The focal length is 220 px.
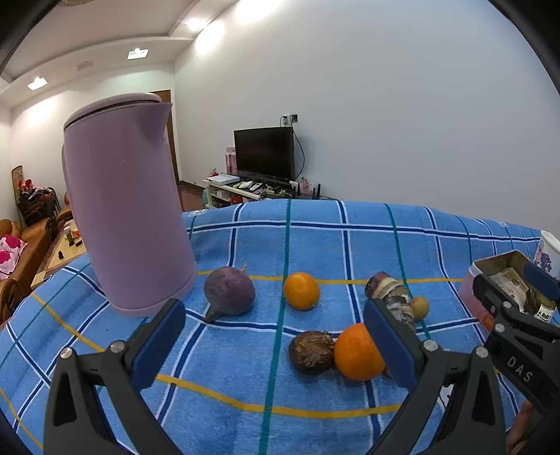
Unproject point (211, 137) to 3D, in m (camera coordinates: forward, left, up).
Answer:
(2.642, 0.861, 1.416)

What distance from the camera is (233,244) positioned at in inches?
11.75

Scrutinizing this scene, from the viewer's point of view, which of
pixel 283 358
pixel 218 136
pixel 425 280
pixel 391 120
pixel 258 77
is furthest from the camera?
pixel 218 136

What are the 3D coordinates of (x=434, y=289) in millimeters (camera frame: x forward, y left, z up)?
(218, -210, -65)

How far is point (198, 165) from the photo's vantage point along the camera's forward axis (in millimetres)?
3203

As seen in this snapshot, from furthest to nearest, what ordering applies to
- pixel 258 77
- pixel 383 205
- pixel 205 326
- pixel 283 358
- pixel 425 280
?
pixel 258 77 → pixel 383 205 → pixel 425 280 → pixel 205 326 → pixel 283 358

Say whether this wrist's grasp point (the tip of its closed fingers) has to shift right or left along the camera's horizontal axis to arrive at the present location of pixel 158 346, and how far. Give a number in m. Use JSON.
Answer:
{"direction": "left", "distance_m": 0.049}

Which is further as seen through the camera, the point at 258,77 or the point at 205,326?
the point at 258,77

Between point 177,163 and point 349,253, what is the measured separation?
443.2cm

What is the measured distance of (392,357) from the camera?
0.07 metres

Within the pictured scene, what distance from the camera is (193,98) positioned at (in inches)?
106.89

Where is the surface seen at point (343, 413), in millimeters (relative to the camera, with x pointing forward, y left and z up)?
(111, -50, -127)

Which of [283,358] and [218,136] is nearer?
[283,358]

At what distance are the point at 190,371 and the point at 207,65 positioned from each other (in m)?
3.35

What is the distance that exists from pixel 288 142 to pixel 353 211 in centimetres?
144.2

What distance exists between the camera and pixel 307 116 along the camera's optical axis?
4.858 ft

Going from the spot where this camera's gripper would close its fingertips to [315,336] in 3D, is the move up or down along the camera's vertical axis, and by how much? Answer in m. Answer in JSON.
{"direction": "down", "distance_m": 0.044}

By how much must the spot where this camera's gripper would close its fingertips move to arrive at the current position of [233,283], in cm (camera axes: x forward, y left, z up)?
(6.2, 3.7, -0.5)

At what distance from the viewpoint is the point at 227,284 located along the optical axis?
7.52 inches

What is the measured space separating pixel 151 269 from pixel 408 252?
0.32 m

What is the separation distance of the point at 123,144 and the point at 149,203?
6.4 cm

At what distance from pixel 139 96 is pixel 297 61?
179.7 cm

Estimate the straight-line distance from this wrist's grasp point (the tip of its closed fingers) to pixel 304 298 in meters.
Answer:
0.09

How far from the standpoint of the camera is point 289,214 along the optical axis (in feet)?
1.00

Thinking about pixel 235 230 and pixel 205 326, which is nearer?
pixel 205 326

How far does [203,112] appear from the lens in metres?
2.61

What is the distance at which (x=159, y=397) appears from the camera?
114mm
